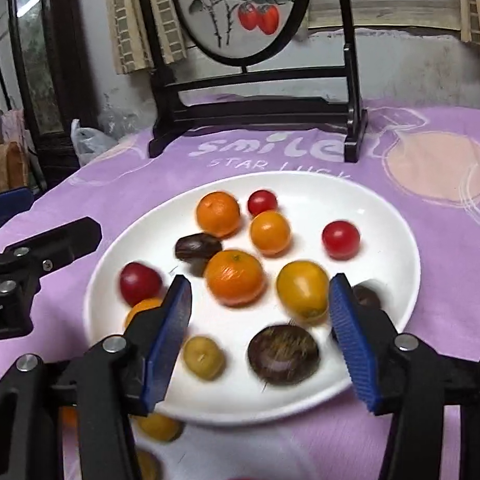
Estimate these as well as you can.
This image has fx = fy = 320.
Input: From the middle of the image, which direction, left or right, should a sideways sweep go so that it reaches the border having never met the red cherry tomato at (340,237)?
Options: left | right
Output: left
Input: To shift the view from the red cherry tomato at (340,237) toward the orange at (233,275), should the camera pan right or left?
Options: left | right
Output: left
